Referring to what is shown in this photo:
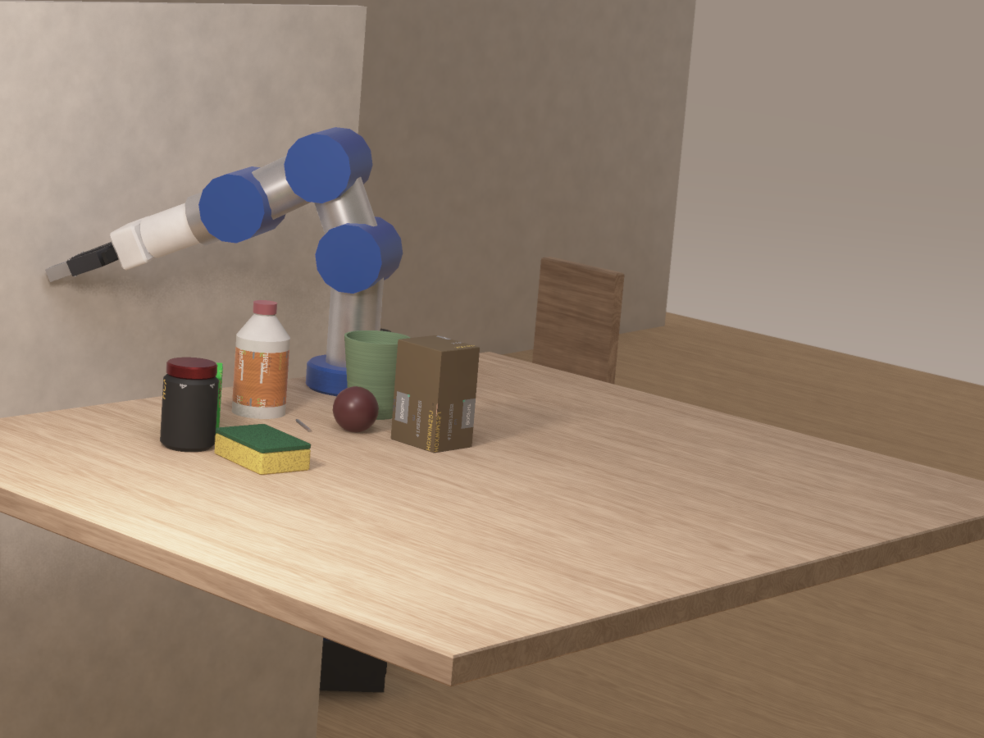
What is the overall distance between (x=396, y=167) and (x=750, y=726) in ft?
9.483

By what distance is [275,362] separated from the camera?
3082 mm

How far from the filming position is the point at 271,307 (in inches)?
121.42

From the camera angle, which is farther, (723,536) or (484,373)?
(484,373)

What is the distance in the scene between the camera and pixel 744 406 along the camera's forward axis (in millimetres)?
7052

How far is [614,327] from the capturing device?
629.4 cm

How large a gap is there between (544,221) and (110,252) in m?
4.306

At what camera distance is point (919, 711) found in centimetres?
456.3

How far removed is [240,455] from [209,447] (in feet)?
0.237

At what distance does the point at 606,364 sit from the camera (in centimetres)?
630.5

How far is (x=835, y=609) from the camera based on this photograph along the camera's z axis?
515.6cm

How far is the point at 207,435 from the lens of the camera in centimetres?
289.8

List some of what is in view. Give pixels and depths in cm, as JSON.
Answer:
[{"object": "ball", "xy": [355, 409], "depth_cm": 303.0}, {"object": "bottle", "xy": [261, 365], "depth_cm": 307.7}]

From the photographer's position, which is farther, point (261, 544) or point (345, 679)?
point (345, 679)

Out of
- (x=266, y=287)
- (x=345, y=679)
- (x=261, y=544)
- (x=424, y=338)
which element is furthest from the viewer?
(x=345, y=679)

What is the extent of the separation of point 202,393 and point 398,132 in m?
4.091

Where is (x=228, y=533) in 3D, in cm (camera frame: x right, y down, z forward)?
(-27.4, 17.1, 257.6)

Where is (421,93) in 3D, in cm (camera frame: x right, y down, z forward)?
(-19.9, -77.6, 696.0)
